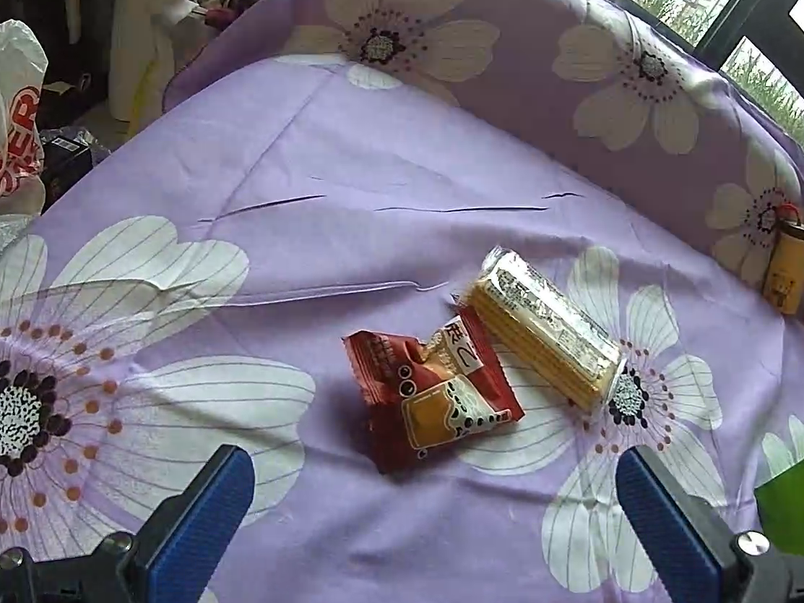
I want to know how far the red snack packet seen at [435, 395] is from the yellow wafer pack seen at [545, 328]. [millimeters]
92 mm

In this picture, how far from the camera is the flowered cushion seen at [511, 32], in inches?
16.6 in

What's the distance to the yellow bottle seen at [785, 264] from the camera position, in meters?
0.520 m

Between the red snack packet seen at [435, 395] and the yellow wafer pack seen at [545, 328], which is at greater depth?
the yellow wafer pack

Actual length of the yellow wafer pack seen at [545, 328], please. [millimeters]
107 mm

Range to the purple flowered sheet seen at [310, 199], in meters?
0.243 m

